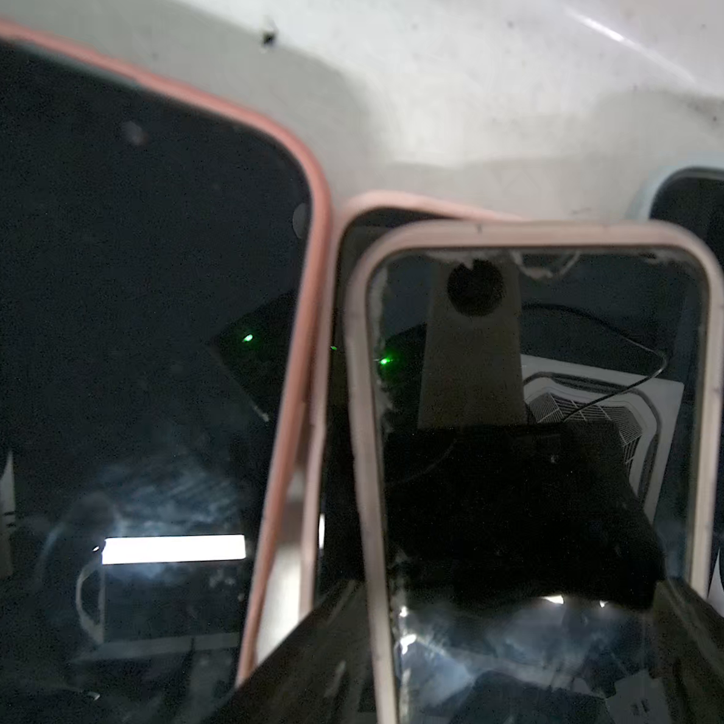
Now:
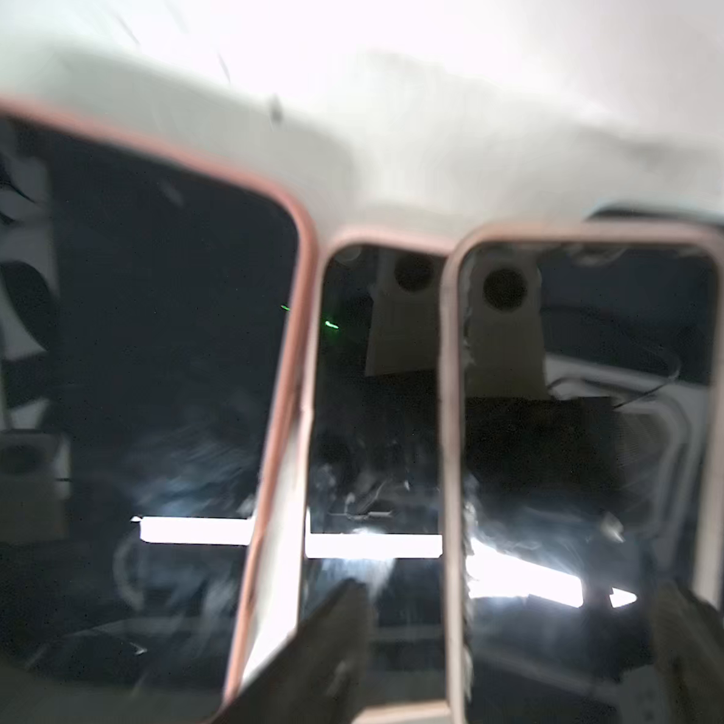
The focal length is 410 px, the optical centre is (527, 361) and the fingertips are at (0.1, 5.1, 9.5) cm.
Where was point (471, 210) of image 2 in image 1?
[513, 173]
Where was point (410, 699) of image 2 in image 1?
out of view
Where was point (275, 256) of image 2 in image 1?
[276, 217]
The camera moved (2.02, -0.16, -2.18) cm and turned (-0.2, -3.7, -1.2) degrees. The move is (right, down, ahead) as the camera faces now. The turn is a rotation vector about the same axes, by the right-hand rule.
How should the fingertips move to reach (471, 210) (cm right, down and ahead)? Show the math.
Same point in image 1: (513, 173)
Lens distortion: small
Without the rotation = (513, 173) rotated by (0.2, 3.7, 1.2) degrees = (543, 171)
Shift in x = 543 - 471 = 72 px
Pixels from centre = 543 - 527 = 16 px
Depth = (focal length * move right - pixels from centre * move ahead) / shift = (410 * 2.02 - 16 * (-2.18)) / 72 = (828.2 - (-34.88)) / 72 = 863.08 / 72 = 12.0 cm
Right of the camera ~ -1.6 cm
Down from the camera ~ -4.1 cm
From the fingertips = (right, down, depth) - fingertips = (-1.6, -4.1, 12.0) - (0.1, 5.1, 9.5) = (-1.7, -9.2, 2.5) cm
Would closing now pinch that exact spot? no
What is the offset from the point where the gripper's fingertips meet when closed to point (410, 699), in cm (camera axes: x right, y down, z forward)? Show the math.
Same point in image 1: out of view, so can't triangulate
Depth ~ 12.4 cm
Right of the camera ~ -3.6 cm
Down from the camera ~ 9.6 cm
From the fingertips = (right, down, depth) - fingertips = (-3.6, 9.6, 12.4) - (0.1, 5.1, 9.5) = (-3.7, 4.5, 2.9) cm
Would closing now pinch that exact spot? no
